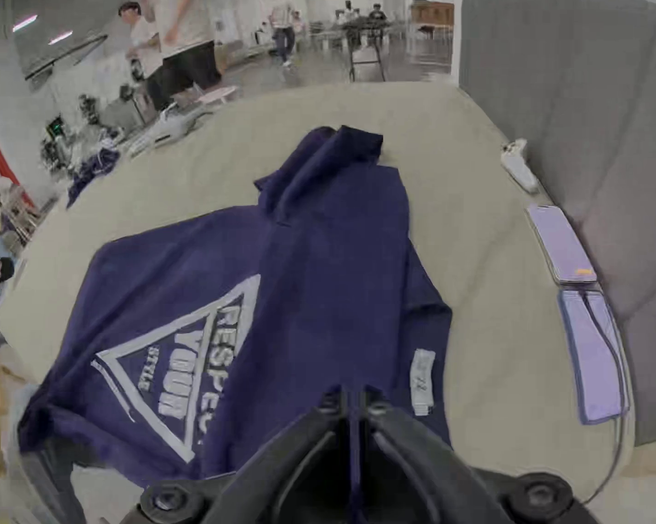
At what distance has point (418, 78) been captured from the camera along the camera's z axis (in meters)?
2.48

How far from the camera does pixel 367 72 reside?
7.883ft

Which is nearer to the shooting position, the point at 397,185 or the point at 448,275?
the point at 448,275

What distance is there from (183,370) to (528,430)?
358 millimetres

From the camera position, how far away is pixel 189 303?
30.4 cm

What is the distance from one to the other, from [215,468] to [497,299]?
0.34m

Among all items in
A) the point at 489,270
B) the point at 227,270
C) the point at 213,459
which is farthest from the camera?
the point at 227,270

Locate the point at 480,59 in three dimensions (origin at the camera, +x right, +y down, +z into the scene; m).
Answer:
(0.408, -0.584, 0.507)

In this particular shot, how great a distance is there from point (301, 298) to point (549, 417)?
28.5 cm

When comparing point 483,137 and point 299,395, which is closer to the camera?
point 299,395

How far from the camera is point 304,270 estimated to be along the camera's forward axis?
295mm

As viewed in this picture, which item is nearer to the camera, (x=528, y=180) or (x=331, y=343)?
(x=331, y=343)

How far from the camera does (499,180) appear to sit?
36.9 cm

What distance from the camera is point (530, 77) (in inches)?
12.02

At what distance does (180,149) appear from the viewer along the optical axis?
0.66 m

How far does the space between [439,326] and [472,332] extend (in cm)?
3.5

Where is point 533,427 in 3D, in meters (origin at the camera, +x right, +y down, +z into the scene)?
(0.185, 0.151, 0.155)

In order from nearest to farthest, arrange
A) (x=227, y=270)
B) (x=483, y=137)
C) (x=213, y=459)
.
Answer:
(x=213, y=459) → (x=227, y=270) → (x=483, y=137)

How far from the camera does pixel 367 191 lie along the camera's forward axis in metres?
0.36

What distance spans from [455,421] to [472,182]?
0.35m

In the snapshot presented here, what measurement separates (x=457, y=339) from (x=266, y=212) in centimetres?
29.4

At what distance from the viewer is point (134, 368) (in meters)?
0.26

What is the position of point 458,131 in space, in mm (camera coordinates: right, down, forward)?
(284, -300, 492)
